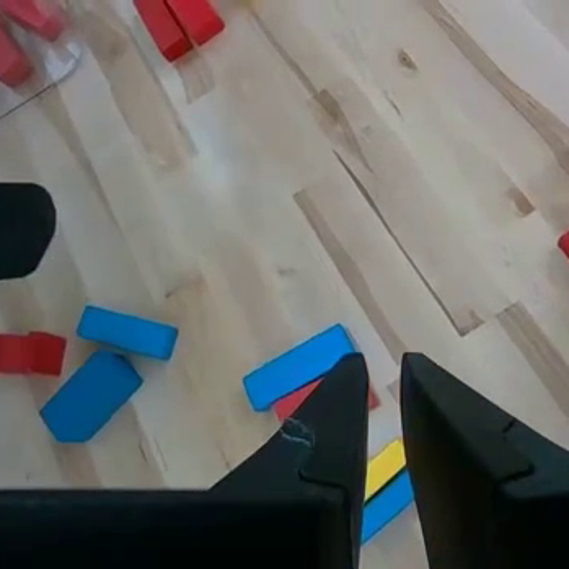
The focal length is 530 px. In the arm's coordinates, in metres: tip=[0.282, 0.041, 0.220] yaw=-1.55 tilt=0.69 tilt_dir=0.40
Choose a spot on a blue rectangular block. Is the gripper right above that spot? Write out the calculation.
Blue rectangular block: pixel (307, 361)
Where the gripper would land: (471, 416)
Error right in the picture ≈ -0.100 m
Error up in the picture ≈ 0.035 m
Picture right, in the arm's axes = (cos(yaw), sin(yaw)) = (cos(-1.55), sin(-1.55)) = (0.021, -1.000)
Picture up, in the arm's axes = (-sin(yaw), cos(yaw)) = (1.000, 0.021)
Move = error right × picture right + error up × picture up = -0.100 × (0.021, -1.000) + 0.035 × (1.000, 0.021) = (0.033, 0.101) m
Goal = tip + move = (0.282, 0.041) + (0.033, 0.101) = (0.315, 0.142) m
Length of the move = √(0.033² + 0.101²) = 0.106 m
Lined up (within 0.02 m)? 0.106 ≥ 0.02, so no
